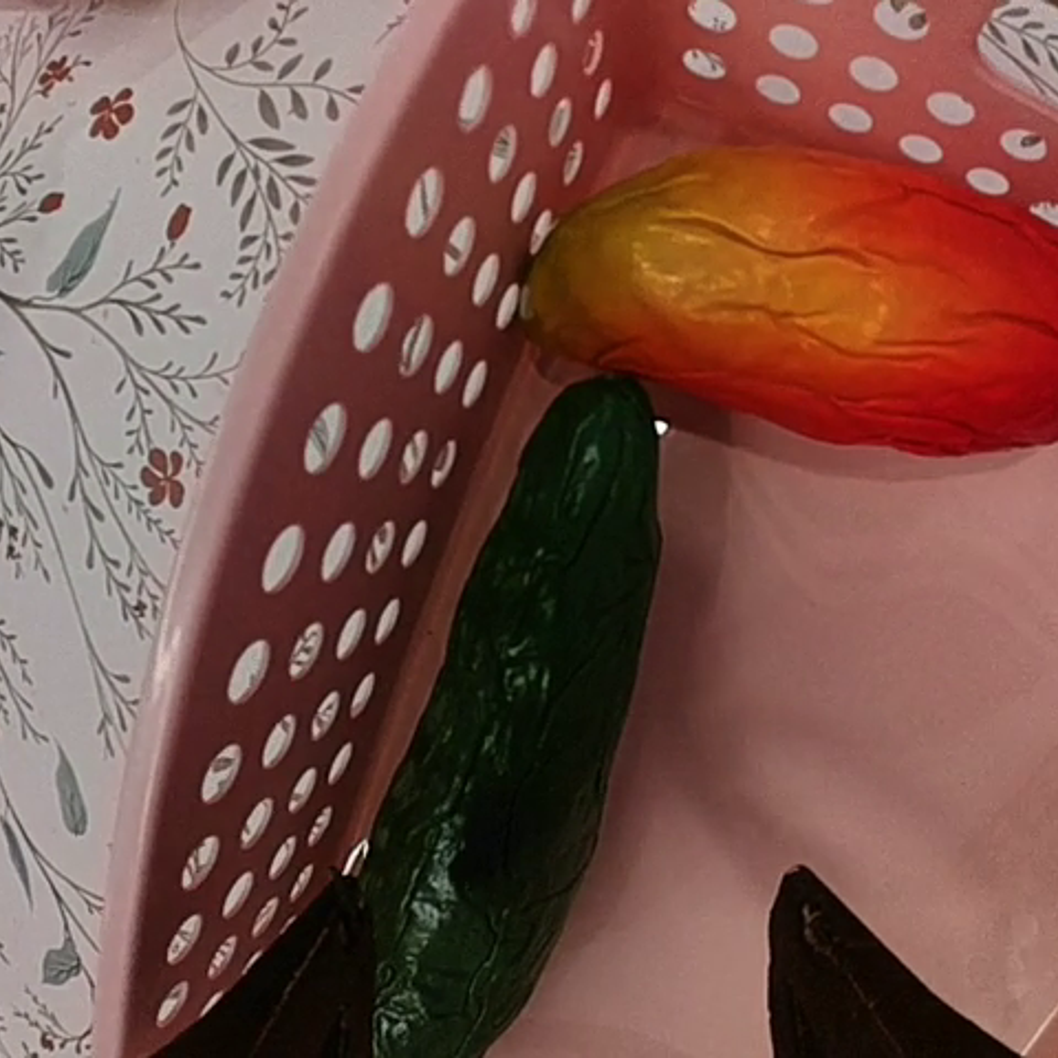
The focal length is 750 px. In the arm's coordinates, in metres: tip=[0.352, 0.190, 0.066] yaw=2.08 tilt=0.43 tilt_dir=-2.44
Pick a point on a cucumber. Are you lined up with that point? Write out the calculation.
Cucumber: pixel (483, 836)
Going straight down, the gripper lands at: (581, 833)
Offset right in the picture: about -0.014 m
Offset up in the picture: about 0.003 m
Picture right, in the arm's axes = (cos(yaw), sin(yaw)) = (cos(2.08), sin(2.08)) = (-0.487, 0.873)
Picture up, in the arm's axes = (-sin(yaw), cos(yaw)) = (-0.873, -0.487)
Move = offset right * picture right + offset up * picture up = -0.014 * (-0.487, 0.873) + 0.003 * (-0.873, -0.487) = (0.004, -0.014) m
Target = tip + move = (0.352, 0.190) + (0.004, -0.014) = (0.356, 0.176) m
Distance to move = sqrt(0.004^2 + (-0.014)^2) = 0.015 m
Lined up (within 0.02 m)? 0.015 < 0.02, so yes
